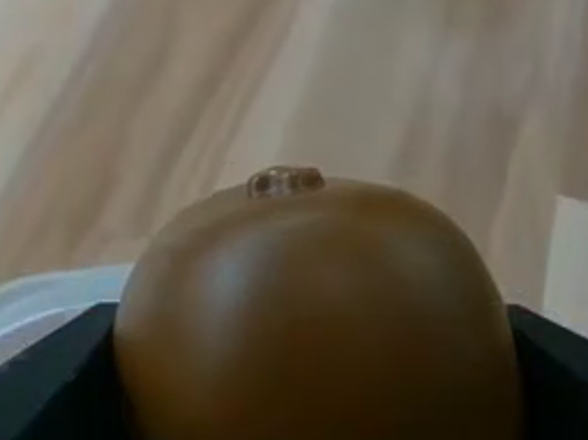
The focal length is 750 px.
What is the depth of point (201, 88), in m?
0.247
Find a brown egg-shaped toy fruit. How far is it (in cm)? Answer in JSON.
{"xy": [319, 346], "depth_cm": 8.0}
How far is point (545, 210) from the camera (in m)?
0.230
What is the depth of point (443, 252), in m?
0.089
